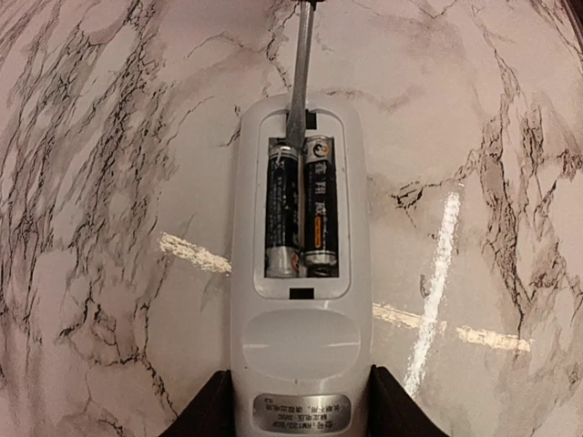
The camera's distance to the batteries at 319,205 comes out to 90mm.
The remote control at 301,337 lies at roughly 81mm from the camera.
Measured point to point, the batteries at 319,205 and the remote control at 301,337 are 38mm apart.
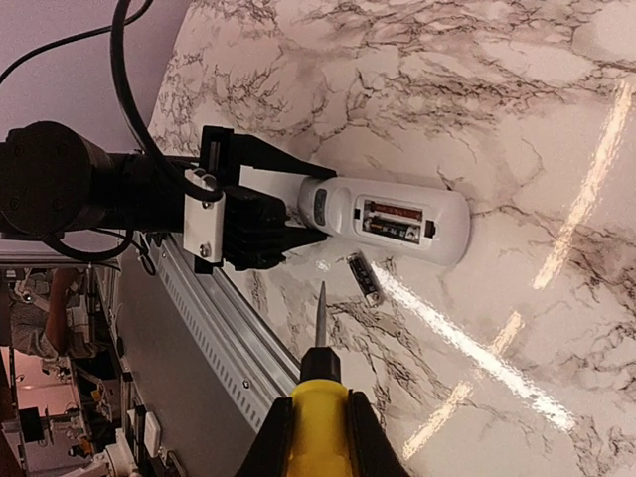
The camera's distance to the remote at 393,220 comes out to 211mm.
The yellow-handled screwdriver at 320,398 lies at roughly 87mm from the camera.
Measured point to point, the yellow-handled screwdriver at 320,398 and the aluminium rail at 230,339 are 325mm apart.
